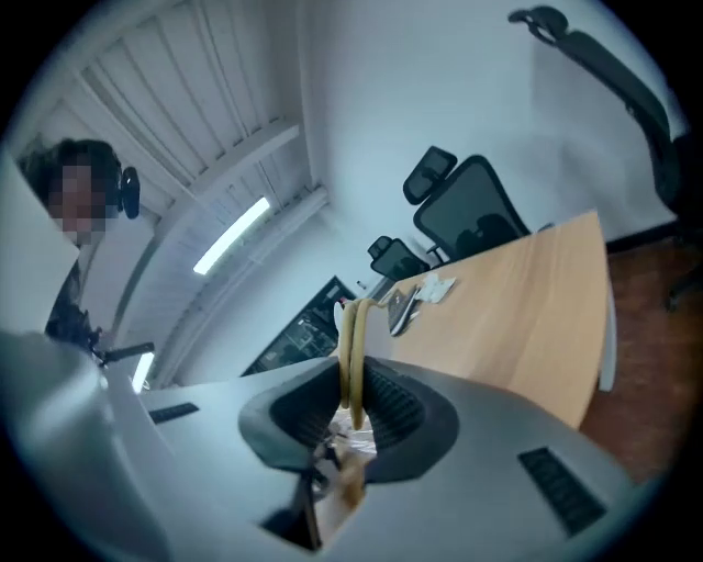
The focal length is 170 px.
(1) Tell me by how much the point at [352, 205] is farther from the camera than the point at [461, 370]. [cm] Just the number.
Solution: 220
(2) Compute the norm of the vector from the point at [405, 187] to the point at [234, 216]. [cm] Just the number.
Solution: 256
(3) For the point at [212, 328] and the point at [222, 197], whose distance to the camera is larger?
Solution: point at [212, 328]
